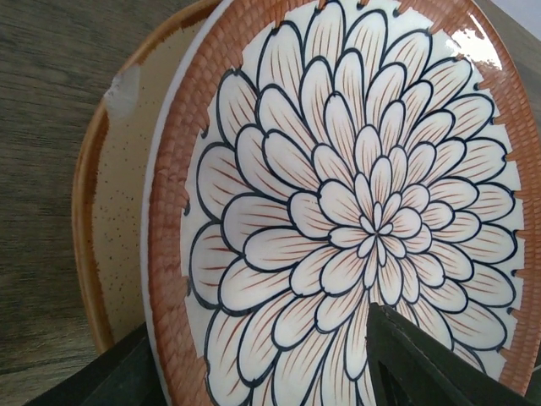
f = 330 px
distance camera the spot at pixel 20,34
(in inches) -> Estimated at 3.7 in.
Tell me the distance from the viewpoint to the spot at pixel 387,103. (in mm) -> Its depth is about 145 mm.
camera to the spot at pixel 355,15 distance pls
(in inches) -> The spot at pixel 355,15 sits about 4.8 in away.
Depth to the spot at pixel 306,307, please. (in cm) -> Looks like 12.2 cm.
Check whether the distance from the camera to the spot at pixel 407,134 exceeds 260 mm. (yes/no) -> no
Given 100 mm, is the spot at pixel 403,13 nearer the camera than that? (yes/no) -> no
